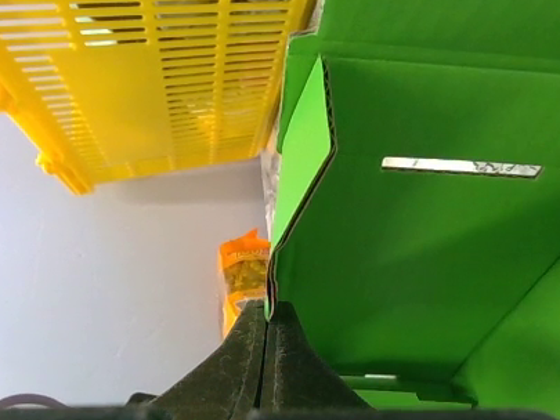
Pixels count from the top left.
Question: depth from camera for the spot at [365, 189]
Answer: 12.5 centimeters

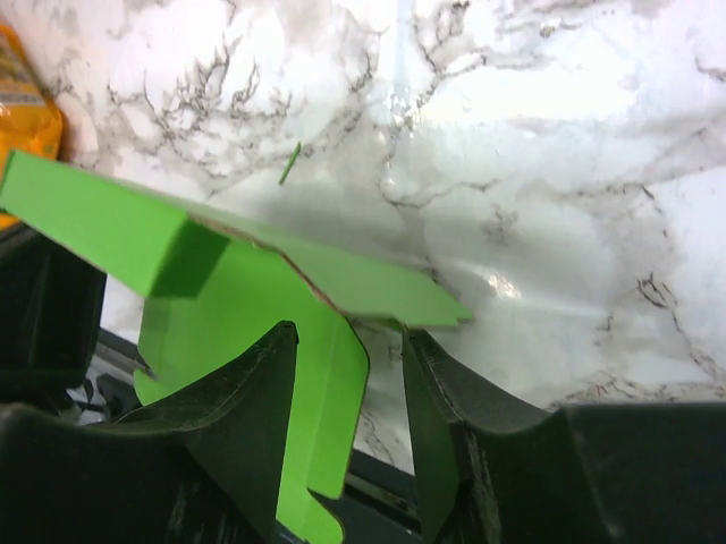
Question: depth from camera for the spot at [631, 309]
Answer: 16.3 centimeters

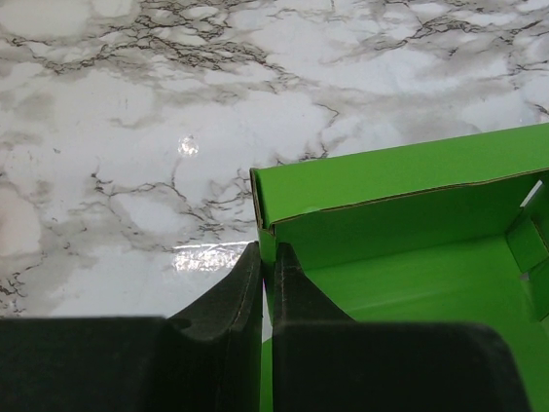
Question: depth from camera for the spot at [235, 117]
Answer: 24.2 centimeters

